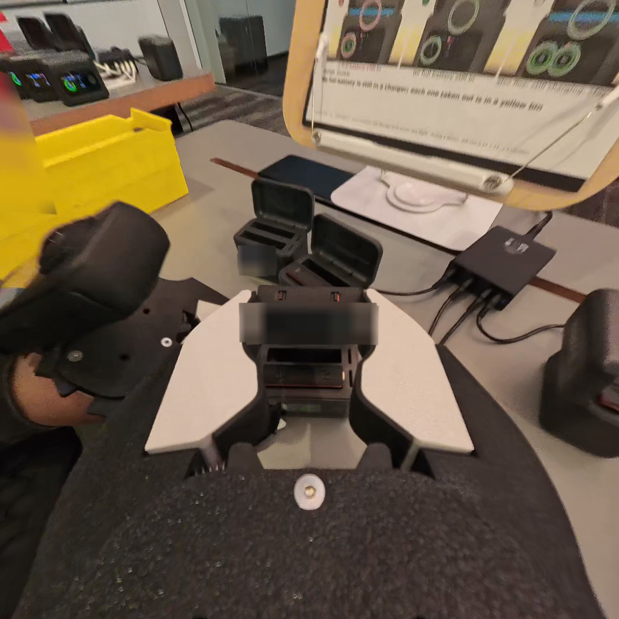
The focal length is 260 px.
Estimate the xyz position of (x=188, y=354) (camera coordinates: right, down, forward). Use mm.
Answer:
(-41, 15, 87)

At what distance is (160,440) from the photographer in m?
0.062

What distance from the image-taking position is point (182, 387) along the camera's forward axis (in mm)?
75

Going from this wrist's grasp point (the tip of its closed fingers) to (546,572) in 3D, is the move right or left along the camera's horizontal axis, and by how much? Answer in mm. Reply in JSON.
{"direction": "right", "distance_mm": 39}

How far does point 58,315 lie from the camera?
3.63 inches

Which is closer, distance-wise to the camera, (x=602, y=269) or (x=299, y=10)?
(x=299, y=10)

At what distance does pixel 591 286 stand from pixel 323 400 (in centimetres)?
33.7

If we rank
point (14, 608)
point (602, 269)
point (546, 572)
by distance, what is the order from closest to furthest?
point (546, 572), point (14, 608), point (602, 269)

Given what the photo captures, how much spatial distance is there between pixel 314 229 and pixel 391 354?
0.627ft

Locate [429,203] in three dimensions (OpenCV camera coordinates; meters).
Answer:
(0.176, -0.155, 0.382)

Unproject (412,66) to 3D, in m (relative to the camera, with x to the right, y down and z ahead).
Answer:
(0.096, -0.228, 0.244)

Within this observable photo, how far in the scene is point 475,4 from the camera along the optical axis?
0.688 feet

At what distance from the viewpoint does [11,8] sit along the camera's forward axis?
2.243 metres

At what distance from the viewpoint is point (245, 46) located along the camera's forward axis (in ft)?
11.535

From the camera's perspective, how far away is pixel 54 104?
1.526ft

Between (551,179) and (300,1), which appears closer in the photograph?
(551,179)

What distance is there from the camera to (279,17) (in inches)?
149.50

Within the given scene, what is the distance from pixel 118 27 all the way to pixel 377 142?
4.269 m

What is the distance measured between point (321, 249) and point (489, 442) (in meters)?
0.228

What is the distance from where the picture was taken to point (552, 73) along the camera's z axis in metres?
0.199

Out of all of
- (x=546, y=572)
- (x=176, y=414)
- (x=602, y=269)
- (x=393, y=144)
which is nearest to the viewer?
(x=546, y=572)

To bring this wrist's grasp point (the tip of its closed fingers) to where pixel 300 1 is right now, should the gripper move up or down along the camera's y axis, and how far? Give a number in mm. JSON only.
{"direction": "up", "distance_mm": 323}

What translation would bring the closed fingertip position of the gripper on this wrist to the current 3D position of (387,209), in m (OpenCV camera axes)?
(0.117, -0.141, 0.244)

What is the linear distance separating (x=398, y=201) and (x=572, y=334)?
0.279 metres

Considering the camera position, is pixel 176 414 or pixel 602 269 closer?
pixel 176 414

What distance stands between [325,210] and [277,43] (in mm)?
5291

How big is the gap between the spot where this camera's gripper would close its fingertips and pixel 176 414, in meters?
0.091
